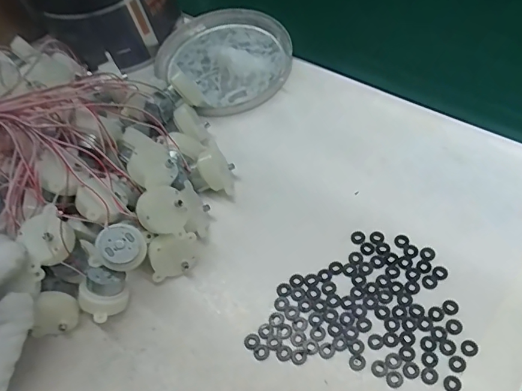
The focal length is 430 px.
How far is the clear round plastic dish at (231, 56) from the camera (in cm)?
41.9
